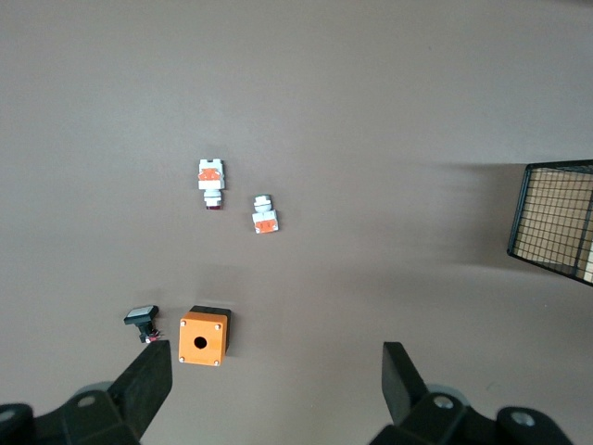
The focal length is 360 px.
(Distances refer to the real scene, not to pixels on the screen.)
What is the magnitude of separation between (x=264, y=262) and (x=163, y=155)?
0.832 ft

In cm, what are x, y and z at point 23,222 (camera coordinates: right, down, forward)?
(-49.4, -0.8, 63.7)

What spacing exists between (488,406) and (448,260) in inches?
11.44

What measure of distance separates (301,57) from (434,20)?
0.719 ft

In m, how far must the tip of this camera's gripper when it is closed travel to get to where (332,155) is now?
0.481

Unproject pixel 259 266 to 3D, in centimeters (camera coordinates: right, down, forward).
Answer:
(-7.0, 7.1, 63.5)

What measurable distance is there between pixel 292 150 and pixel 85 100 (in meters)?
0.361

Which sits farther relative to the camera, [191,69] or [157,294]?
[157,294]

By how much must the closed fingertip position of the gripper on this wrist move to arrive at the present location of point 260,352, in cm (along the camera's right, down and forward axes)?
(-6.0, 16.9, 49.3)

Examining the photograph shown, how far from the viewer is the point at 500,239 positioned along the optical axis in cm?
61.5

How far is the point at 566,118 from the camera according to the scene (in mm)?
585

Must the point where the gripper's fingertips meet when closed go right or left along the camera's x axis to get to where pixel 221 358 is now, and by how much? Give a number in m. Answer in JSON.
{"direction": "left", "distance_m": 0.119}

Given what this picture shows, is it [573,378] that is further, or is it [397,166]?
[573,378]

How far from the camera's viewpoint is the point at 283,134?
603 mm

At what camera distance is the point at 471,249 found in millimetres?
619

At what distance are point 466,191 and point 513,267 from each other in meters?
0.160

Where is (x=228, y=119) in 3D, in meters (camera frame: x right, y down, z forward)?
(-0.119, -0.180, 0.602)

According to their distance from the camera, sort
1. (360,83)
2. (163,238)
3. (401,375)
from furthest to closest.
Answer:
(163,238) > (360,83) > (401,375)

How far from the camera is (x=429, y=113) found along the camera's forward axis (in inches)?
23.24

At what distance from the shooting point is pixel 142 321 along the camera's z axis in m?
0.621

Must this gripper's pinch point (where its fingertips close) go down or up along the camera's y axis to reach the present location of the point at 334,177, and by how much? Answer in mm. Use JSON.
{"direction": "up", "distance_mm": 145}

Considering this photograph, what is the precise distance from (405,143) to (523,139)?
0.196m

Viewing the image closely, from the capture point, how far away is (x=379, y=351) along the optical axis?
0.649 metres

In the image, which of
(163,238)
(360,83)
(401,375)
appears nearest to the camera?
(401,375)

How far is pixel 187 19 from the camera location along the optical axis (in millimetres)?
581

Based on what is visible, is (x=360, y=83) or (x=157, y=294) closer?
(x=360, y=83)

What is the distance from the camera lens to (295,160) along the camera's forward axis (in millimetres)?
608
